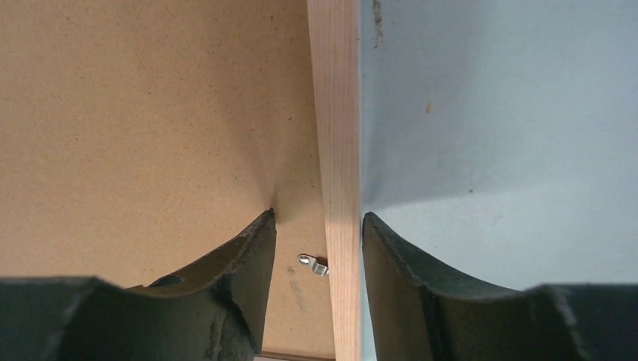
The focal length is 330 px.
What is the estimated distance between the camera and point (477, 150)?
131mm

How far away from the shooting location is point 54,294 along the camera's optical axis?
32mm

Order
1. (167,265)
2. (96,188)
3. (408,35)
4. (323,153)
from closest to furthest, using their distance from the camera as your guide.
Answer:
(408,35), (323,153), (96,188), (167,265)

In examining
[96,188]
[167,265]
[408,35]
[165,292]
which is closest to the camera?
[165,292]

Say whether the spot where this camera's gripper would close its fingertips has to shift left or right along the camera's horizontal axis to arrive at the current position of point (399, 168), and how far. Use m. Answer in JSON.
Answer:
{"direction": "right", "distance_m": 0.035}

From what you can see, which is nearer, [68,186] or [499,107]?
[499,107]

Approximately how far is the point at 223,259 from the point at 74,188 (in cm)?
13.0

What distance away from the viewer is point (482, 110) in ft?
0.401

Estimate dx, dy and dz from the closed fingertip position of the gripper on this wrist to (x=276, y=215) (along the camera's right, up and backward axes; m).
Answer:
(-0.020, 0.000, -0.005)

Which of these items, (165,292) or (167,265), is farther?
(167,265)

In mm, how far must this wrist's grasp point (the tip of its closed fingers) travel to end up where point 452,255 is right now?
71

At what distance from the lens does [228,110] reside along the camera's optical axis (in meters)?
0.132

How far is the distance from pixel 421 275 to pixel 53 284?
69 millimetres

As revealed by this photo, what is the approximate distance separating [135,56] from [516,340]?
148 millimetres

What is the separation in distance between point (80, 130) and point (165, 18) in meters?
0.072

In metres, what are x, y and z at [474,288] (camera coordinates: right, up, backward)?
(0.031, -0.022, -0.066)

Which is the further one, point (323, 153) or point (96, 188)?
point (96, 188)

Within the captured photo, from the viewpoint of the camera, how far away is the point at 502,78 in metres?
0.115

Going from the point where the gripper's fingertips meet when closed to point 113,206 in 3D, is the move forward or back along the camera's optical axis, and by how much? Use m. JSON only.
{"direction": "forward", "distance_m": 0.021}

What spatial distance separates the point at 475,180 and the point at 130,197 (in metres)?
0.167

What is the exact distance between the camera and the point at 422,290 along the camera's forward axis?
6.4 cm

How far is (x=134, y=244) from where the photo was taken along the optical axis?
184 mm

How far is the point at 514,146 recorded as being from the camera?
0.128 meters

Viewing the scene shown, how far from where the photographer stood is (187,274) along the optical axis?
78mm

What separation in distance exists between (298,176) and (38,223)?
6.41 inches

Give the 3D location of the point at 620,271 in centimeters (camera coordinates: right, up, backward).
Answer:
(14.0, -4.3, -15.0)

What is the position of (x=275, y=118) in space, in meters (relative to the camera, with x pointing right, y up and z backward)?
(-0.019, 0.025, -0.131)
